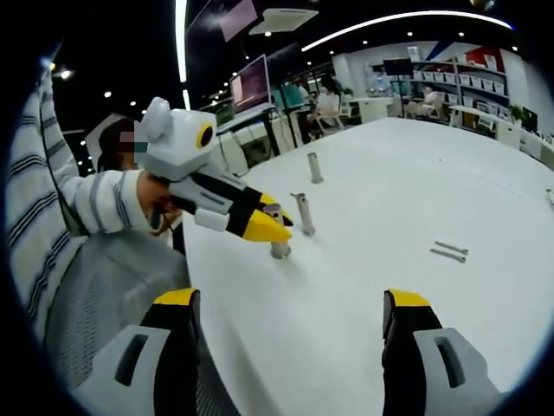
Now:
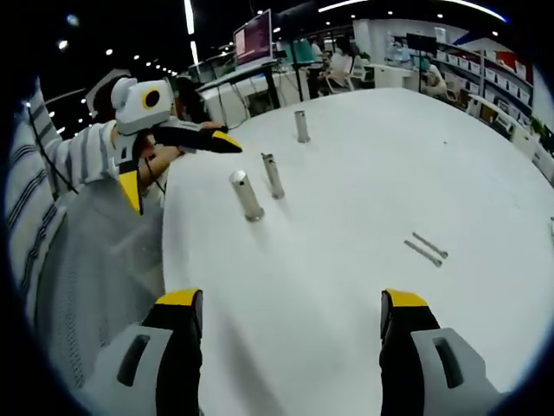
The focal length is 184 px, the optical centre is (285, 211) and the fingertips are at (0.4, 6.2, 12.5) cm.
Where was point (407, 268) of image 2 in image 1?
[437, 270]
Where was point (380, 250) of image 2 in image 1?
[411, 261]
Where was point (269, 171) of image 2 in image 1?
[301, 209]
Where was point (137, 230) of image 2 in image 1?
[153, 277]
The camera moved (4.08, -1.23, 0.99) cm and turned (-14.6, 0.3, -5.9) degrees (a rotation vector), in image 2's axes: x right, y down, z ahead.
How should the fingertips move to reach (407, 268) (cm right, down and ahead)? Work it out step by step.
In image 1: (437, 270)
Lens distortion: too large to triangulate
Estimated depth ≈ 14.7 cm
Right of the camera ≈ 12.1 cm
Down from the camera ≈ 5.6 cm
Offset = (right, down, depth) - fingertips = (12.1, 5.6, 14.7) - (0.4, 6.2, 12.5) = (11.7, -0.6, 2.2) cm
If I closed now, would that point be between the fingertips? no
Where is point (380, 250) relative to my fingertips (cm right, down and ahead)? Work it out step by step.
In image 1: (411, 261)
Lens distortion: too large to triangulate
Estimated depth ≈ 16.8 cm
Right of the camera ≈ 9.7 cm
Down from the camera ≈ 4.0 cm
Offset = (right, down, depth) - fingertips = (9.7, 4.0, 16.8) - (0.4, 6.2, 12.5) = (9.3, -2.2, 4.3) cm
If I closed now, would that point be between the fingertips? no
